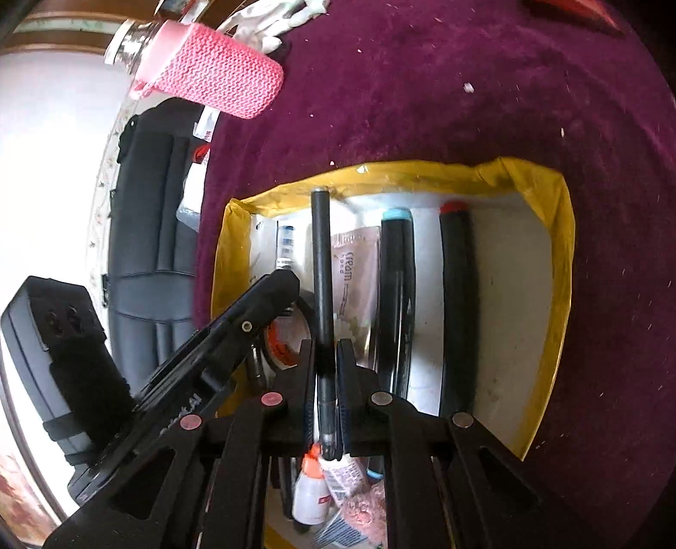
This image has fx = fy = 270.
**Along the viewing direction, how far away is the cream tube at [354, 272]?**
Roughly 0.142 metres

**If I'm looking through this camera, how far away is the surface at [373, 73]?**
Roughly 0.149 metres

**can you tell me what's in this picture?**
a black gripper holds a thin dark pen-like stick over an open yellow-edged box of markers, tubes and small bottles, on a dark purple cloth with a pink textured bottle nearby.

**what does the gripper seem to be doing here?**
picking up or placing a dark stick-like pen

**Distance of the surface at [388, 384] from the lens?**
Roughly 0.119 metres

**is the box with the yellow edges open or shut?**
open

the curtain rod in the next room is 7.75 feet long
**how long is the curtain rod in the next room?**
7.75 feet

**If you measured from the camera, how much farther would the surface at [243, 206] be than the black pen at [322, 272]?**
Roughly 0.036 metres

